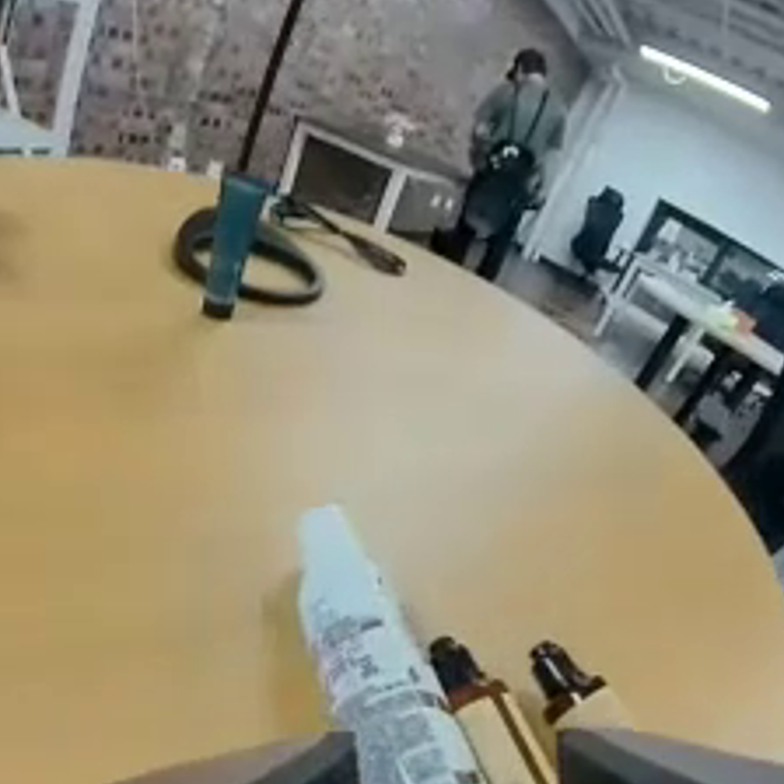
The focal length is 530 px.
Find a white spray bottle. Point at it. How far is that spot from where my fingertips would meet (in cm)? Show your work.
Where the fingertips would meet: pixel (485, 708), depth ≈ 11.0 cm
White spray bottle: pixel (386, 722), depth ≈ 15.6 cm
Forward = object depth − fingertip depth = 15.6 − 11.0 = 4.6 cm
Right of the fingertips ≈ -2.8 cm
Down from the fingertips ≈ 2.8 cm
Distance = √(forward² + right² + down²) = √(4.6² + (-2.8)² + 2.8²) = 6.1 cm
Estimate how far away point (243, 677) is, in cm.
18.3
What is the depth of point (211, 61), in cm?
196.9
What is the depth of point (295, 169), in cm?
278.1
